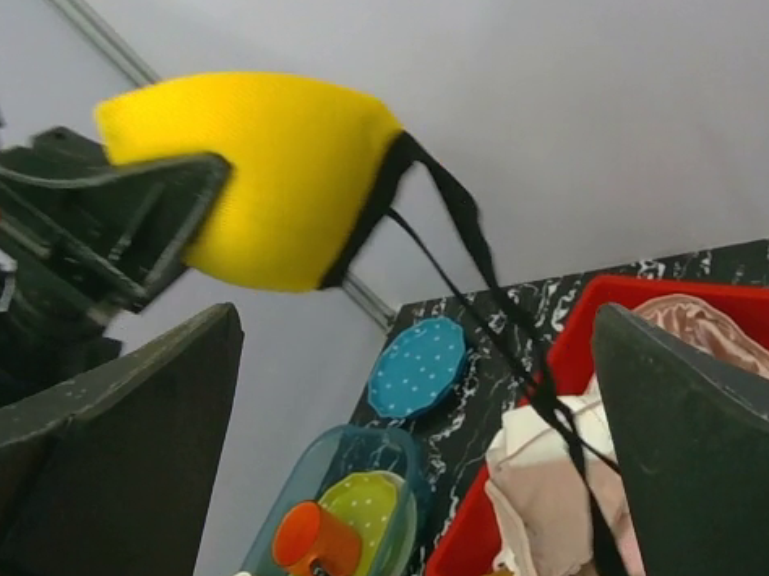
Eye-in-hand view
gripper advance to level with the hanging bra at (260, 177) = 12.6 cm
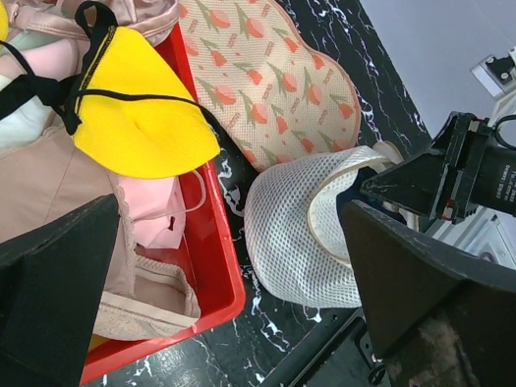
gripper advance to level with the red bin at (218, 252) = 8.9 cm
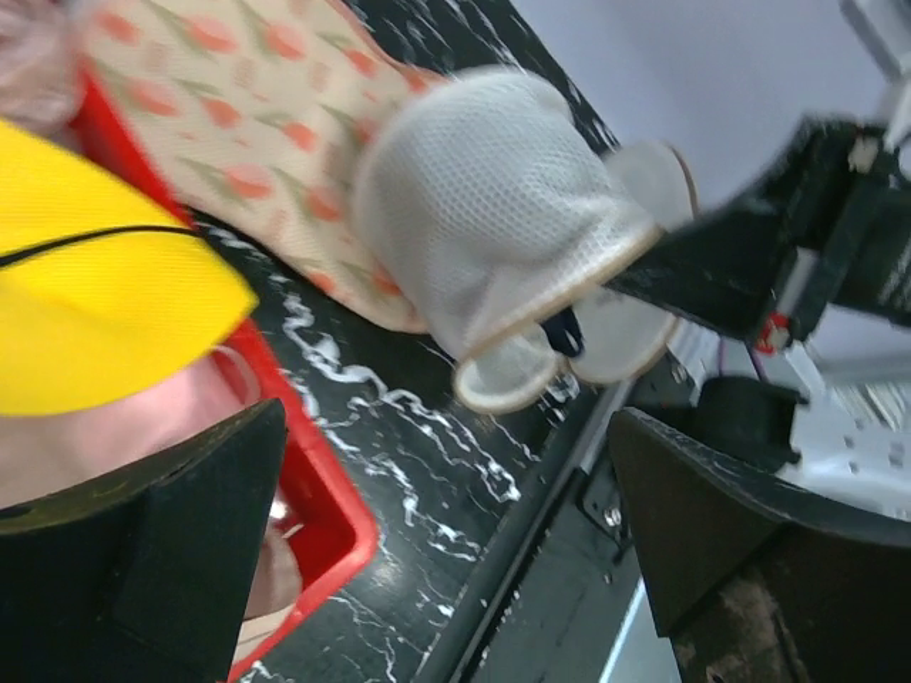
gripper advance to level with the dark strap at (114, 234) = 12.1 cm
